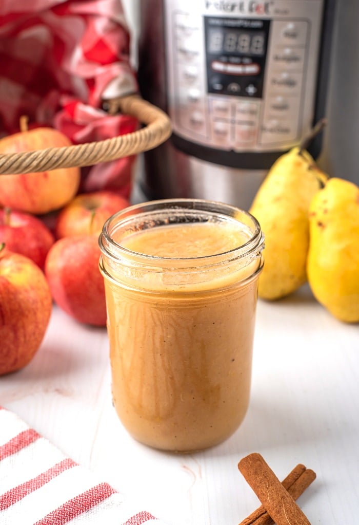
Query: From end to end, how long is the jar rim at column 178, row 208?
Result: 8.9 cm
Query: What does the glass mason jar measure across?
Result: 7.9 cm
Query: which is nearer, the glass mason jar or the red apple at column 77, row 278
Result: the glass mason jar
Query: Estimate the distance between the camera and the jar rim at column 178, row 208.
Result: 52.8 cm
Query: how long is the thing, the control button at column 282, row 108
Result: 2.7 cm
